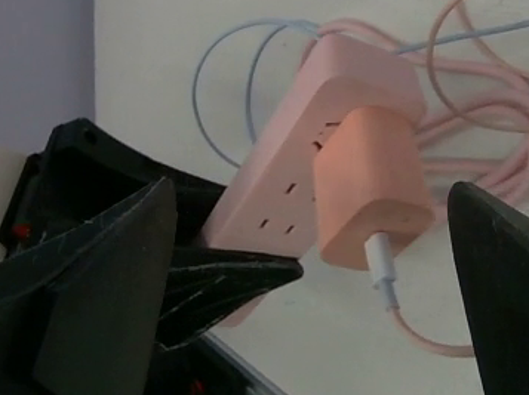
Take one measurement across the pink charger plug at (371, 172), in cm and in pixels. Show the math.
Real size: about 4.5 cm
Edge pixels: (367, 106), (376, 235)
Size in the image = sqrt((376 - 367)^2 + (235 - 106)^2) = 129 px
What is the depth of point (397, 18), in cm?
36.3
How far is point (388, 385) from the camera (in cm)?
39.6
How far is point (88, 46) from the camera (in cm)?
76.0
